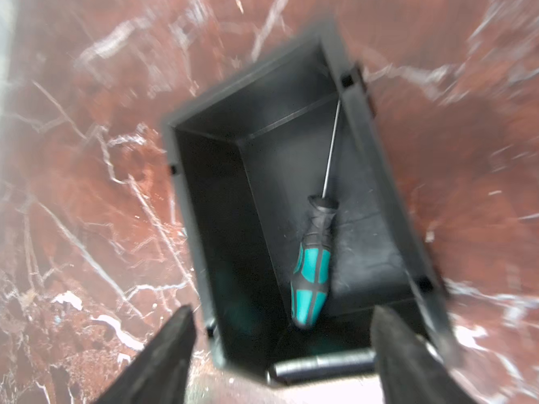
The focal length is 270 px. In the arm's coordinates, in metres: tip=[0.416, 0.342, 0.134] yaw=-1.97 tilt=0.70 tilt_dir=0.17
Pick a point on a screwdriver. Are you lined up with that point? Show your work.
Screwdriver: at (310, 285)
Going straight down, the gripper lands at: (343, 253)
Error right in the image ≈ -0.018 m
Error up in the image ≈ -0.016 m
Image right, in the arm's axes = (cos(yaw), sin(yaw)) = (cos(-1.97), sin(-1.97)) = (-0.389, -0.921)
Image up, in the arm's axes = (-sin(yaw), cos(yaw)) = (0.921, -0.389)
Move = error right × image right + error up × image up = -0.018 × (-0.389, -0.921) + (-0.016) × (0.921, -0.389) = (-0.008, 0.023) m
Target = tip + move = (0.416, 0.342) + (-0.008, 0.023) = (0.408, 0.365) m
Distance to move = √((-0.008)² + 0.023²) = 0.024 m
Lined up (within 0.02 m)? 0.024 ≥ 0.02, so no
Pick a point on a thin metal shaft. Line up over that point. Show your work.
Thin metal shaft: at (329, 166)
Going straight down, the gripper lands at: (343, 253)
Error right in the image ≈ -0.007 m
Error up in the image ≈ 0.059 m
Image right, in the arm's axes = (cos(yaw), sin(yaw)) = (cos(-1.97), sin(-1.97)) = (-0.389, -0.921)
Image up, in the arm's axes = (-sin(yaw), cos(yaw)) = (0.921, -0.389)
Move = error right × image right + error up × image up = -0.007 × (-0.389, -0.921) + 0.059 × (0.921, -0.389) = (0.057, -0.017) m
Target = tip + move = (0.416, 0.342) + (0.057, -0.017) = (0.473, 0.325) m
Distance to move = √(0.057² + (-0.017)²) = 0.059 m
Already lined up (within 0.02 m)? 0.059 ≥ 0.02, so no
